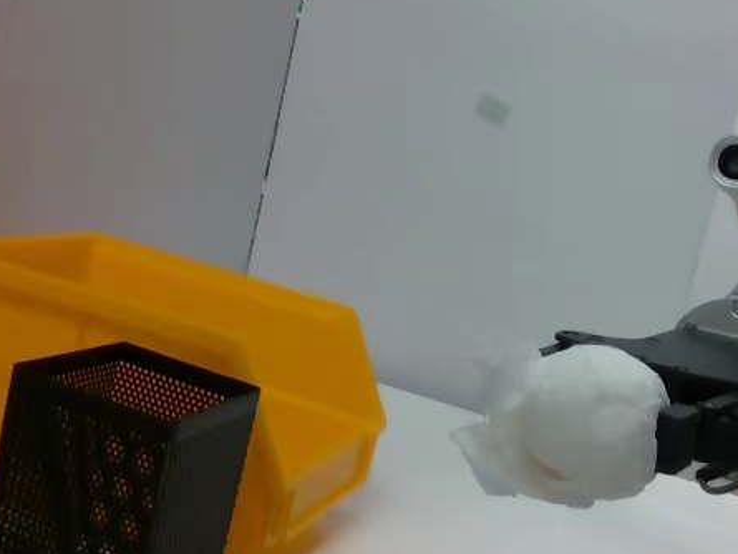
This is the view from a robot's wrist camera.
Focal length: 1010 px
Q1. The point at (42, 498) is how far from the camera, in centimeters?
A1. 38.5 centimetres

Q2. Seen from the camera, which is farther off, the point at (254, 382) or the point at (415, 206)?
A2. The point at (415, 206)

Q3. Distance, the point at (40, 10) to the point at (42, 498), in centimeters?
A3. 36.0 centimetres

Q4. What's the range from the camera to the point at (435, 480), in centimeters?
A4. 70.6 centimetres

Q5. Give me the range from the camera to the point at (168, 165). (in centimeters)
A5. 82.0 centimetres

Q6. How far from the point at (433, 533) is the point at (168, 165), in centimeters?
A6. 38.0 centimetres

